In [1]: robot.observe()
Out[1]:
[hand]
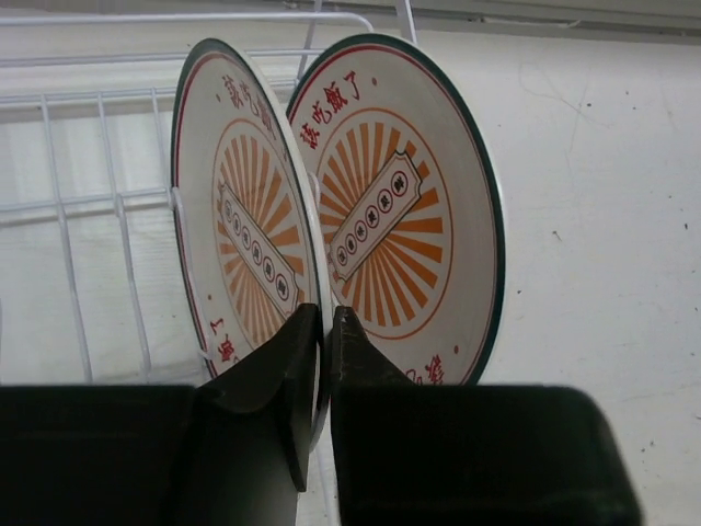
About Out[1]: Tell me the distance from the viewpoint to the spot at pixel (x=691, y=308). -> 384 millimeters
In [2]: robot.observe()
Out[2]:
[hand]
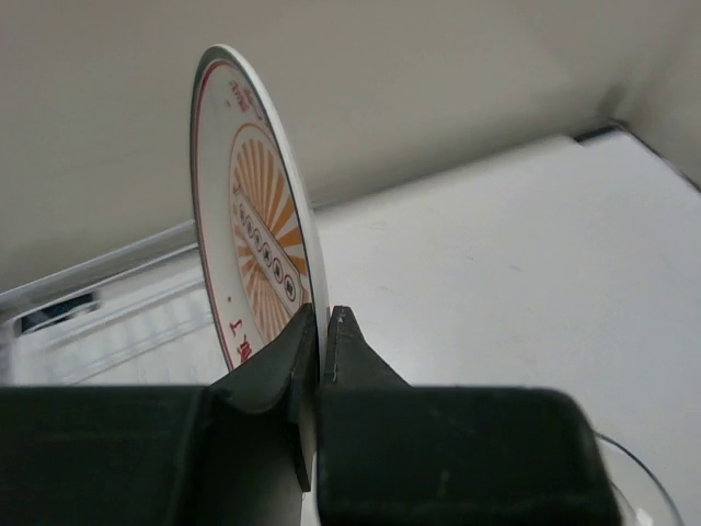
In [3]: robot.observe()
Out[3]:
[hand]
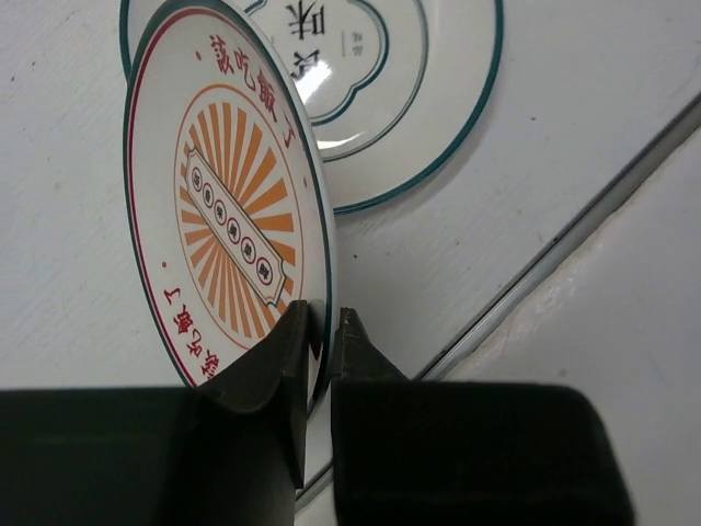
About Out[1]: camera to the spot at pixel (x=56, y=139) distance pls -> 265 millimeters
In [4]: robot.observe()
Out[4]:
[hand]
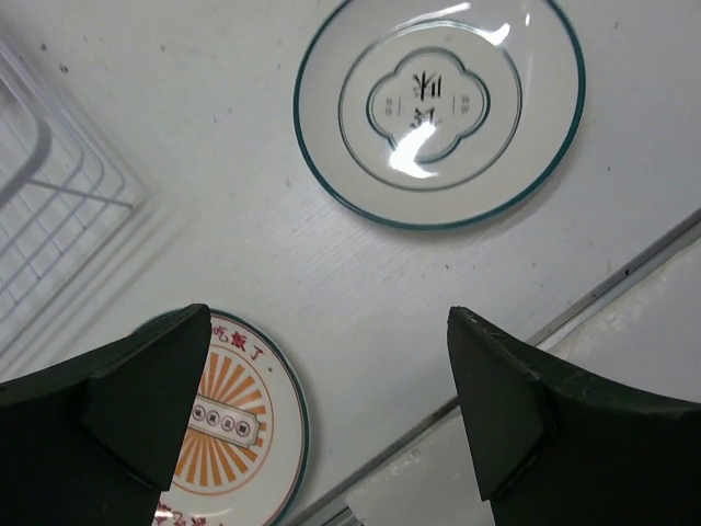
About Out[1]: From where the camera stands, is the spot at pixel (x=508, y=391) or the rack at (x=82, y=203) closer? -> the spot at pixel (x=508, y=391)
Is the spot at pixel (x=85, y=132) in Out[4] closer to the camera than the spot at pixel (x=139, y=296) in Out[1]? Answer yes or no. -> no
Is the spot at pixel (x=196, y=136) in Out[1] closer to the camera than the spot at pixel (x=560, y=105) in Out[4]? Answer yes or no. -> yes
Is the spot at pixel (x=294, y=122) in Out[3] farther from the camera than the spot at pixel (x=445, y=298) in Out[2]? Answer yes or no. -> no
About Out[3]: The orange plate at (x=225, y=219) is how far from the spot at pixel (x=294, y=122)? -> 65 millimeters
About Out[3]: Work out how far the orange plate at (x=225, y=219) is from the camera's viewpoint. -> 177 millimeters
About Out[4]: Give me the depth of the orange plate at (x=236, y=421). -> 325 millimeters
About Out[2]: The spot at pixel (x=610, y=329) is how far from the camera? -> 597 millimeters
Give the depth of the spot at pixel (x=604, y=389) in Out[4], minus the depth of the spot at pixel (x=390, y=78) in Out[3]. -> -161 millimeters
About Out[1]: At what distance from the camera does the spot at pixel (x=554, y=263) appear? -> 350 millimeters
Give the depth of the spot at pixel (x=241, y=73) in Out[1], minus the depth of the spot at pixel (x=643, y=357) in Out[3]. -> -80 millimeters
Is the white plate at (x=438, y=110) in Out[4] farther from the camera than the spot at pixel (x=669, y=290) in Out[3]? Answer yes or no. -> yes
